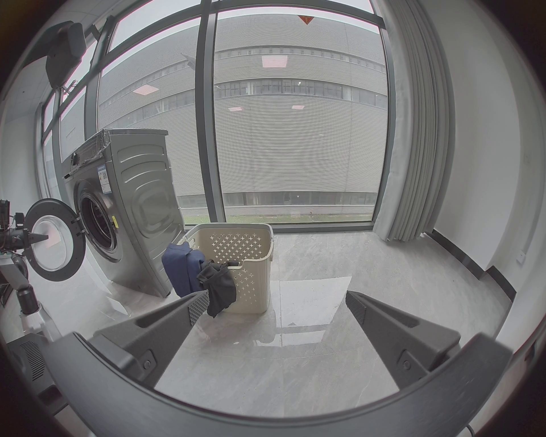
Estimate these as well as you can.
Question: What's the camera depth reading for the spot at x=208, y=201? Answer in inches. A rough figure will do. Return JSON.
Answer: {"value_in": 41}

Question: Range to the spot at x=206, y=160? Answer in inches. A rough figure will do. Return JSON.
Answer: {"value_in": 36}

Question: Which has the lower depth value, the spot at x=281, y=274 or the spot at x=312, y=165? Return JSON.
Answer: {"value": "spot at x=281, y=274"}

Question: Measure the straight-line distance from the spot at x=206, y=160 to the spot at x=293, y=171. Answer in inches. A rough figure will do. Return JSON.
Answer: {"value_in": 26}

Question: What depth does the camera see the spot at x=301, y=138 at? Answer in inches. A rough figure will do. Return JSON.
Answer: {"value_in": 40}

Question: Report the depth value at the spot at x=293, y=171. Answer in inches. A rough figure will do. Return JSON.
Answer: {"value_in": 44}

